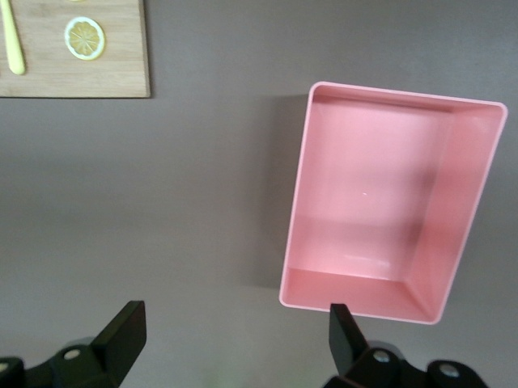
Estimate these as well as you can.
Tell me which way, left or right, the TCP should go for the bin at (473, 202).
That's right.
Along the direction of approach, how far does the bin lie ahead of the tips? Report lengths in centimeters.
25.2 centimeters more.
